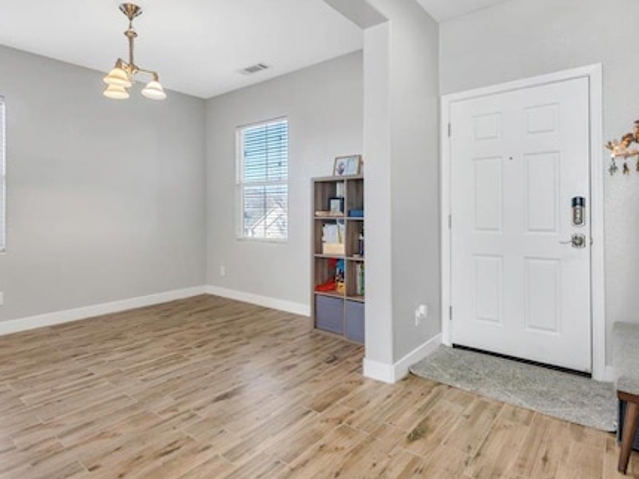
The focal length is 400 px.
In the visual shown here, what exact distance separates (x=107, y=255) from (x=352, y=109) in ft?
10.4

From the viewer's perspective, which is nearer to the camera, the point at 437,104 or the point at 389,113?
the point at 389,113

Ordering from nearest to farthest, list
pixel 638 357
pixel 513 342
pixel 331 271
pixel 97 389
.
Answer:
pixel 638 357, pixel 97 389, pixel 513 342, pixel 331 271

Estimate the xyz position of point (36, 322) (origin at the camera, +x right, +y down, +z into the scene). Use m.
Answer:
(-2.84, 0.82, 3.90)

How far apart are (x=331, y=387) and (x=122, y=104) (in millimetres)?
3896

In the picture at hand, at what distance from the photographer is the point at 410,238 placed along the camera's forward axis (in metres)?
3.00

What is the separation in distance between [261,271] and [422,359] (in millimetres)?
2376

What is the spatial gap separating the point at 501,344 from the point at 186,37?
3693 mm

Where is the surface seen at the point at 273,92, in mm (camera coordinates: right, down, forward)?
(-569, -1786, 4703)

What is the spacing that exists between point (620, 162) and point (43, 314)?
5046 millimetres

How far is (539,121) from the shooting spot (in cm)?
294

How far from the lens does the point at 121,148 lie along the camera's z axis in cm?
448

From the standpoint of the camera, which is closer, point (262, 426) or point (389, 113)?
point (262, 426)

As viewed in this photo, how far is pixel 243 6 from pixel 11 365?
3.30 metres

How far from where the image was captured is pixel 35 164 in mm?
3797

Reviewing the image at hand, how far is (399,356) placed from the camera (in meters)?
2.90

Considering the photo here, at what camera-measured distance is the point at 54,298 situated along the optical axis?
159 inches

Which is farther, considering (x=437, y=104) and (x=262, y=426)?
(x=437, y=104)

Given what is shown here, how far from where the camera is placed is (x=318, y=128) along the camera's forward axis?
14.3 feet

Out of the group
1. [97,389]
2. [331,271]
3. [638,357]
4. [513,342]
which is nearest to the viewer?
[638,357]

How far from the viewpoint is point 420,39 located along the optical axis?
3053 mm

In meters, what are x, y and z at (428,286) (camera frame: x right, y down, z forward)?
(0.84, 0.35, 3.27)

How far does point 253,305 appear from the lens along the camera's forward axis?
16.2 feet
